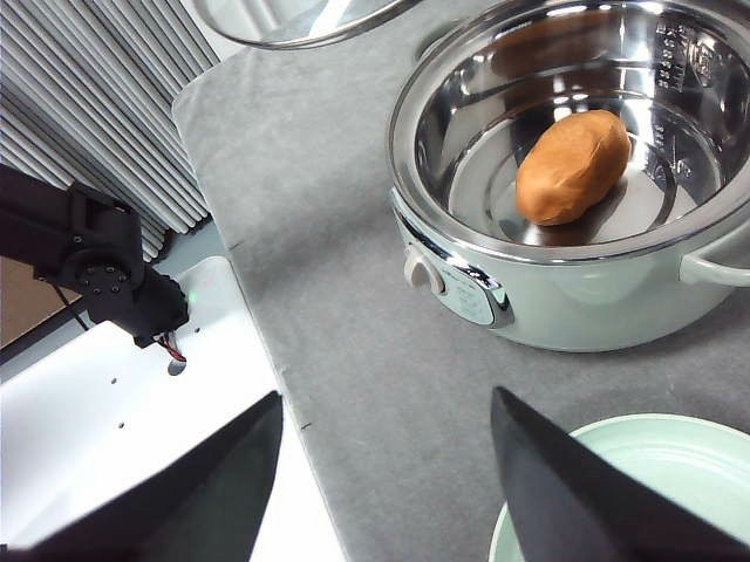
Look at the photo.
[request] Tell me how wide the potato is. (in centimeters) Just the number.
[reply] 6.0
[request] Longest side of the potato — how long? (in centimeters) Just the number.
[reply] 8.8
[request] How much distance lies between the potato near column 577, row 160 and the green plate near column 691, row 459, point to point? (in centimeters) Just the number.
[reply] 19.7
